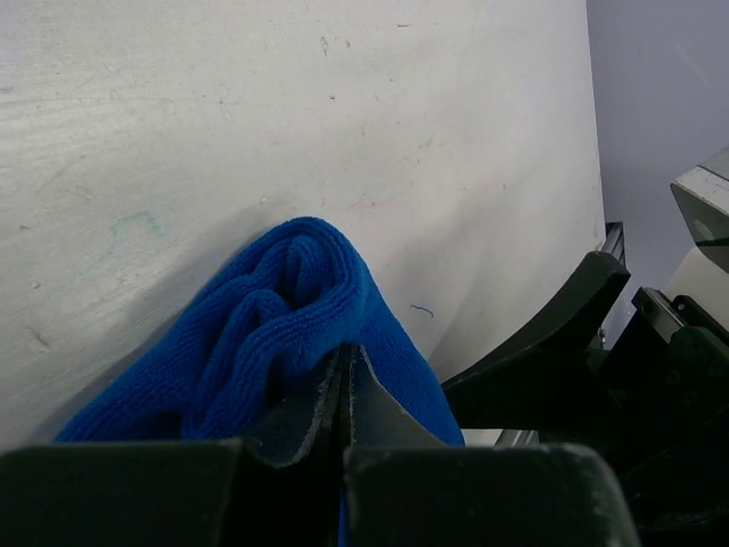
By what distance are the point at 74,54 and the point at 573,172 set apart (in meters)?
0.458

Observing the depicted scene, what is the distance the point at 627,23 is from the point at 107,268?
0.631 meters

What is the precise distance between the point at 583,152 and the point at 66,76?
50.2cm

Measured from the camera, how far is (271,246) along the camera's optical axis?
14.1 centimetres

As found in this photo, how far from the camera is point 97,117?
115mm

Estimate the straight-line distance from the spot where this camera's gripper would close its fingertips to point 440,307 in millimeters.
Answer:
114

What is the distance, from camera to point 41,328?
0.105 m

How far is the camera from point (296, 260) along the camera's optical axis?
134 mm

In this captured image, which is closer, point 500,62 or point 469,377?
point 469,377

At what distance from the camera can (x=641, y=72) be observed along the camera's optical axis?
540 mm

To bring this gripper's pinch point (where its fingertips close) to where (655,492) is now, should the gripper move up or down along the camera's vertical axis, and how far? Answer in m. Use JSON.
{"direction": "down", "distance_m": 0.046}

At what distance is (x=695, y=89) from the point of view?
0.521 metres

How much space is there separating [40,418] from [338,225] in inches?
4.65

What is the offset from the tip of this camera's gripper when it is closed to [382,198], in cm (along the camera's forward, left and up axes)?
(6.1, -1.3, 6.1)

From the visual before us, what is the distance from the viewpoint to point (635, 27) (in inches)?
20.60

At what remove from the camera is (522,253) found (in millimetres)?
351

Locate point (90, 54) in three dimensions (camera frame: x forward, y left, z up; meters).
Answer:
(0.113, 0.072, 0.057)

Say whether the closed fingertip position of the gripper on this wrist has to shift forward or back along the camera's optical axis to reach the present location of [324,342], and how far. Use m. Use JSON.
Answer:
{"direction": "back", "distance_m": 0.027}

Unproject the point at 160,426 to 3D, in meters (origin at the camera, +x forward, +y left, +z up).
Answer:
(0.116, 0.056, -0.039)

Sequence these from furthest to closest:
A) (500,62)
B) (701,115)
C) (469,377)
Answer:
(701,115) > (500,62) > (469,377)

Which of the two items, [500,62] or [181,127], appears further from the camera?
[500,62]

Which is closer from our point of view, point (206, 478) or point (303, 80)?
point (206, 478)

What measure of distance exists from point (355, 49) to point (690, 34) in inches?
20.16

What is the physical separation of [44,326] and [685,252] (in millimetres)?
723

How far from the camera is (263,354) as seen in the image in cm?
11.3

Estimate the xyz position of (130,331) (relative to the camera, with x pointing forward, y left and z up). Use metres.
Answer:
(0.121, 0.067, -0.015)

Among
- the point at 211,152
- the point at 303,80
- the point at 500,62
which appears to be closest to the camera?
the point at 211,152
